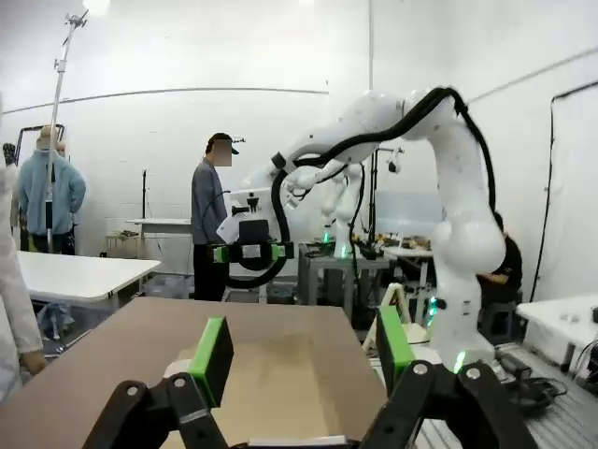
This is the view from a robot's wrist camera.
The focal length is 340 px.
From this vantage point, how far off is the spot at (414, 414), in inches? Around 3.3 in.
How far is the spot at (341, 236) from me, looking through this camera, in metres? Around 2.501 m.
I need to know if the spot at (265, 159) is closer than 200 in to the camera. Yes.
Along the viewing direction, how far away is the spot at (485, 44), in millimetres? Around 3231 mm.
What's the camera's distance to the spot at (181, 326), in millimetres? Around 709 mm.
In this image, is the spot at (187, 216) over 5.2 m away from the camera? No.
